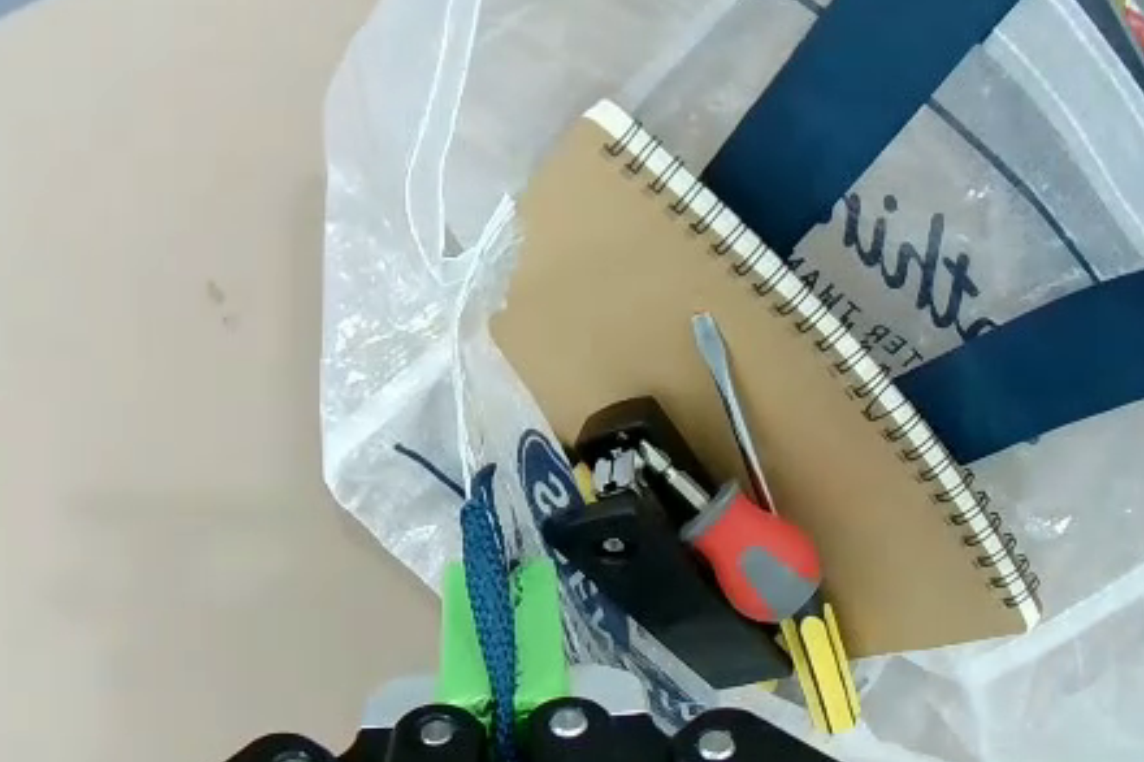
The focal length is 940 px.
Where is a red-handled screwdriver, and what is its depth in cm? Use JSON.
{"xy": [765, 565], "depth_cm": 24.5}
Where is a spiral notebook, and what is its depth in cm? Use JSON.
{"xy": [633, 248], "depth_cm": 24.1}
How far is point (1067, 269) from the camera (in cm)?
20.6
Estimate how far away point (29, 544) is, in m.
0.343
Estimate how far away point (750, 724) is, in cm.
10.3
